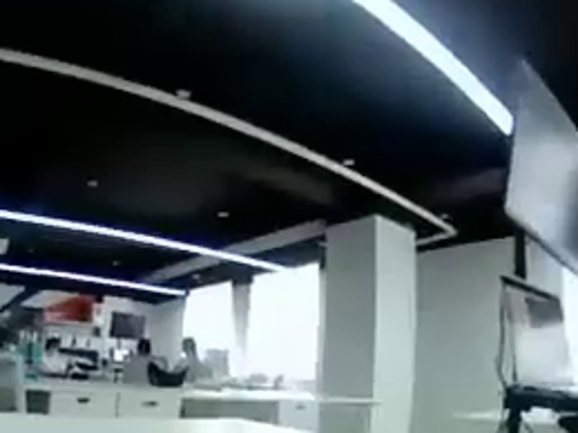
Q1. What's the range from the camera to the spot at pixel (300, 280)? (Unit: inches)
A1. about 255.1 in

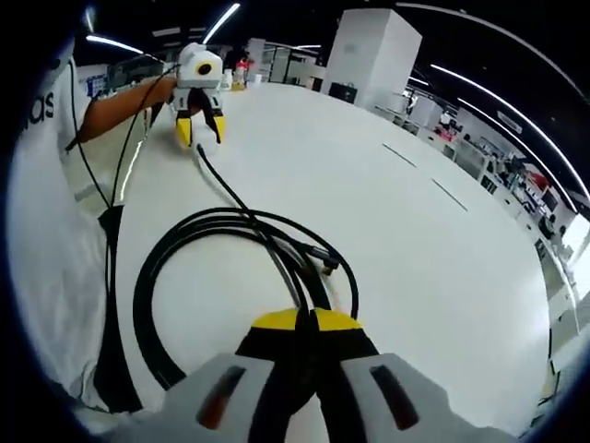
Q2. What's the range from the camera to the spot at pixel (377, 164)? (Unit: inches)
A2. about 14.1 in

